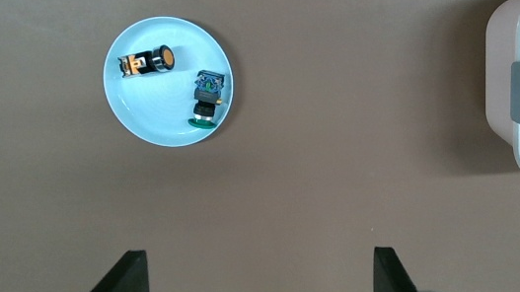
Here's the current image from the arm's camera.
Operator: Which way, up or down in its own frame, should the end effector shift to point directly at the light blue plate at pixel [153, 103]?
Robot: Up.
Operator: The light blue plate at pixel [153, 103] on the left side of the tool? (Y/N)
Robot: Y.
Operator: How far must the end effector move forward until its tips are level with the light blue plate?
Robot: Around 404 millimeters.
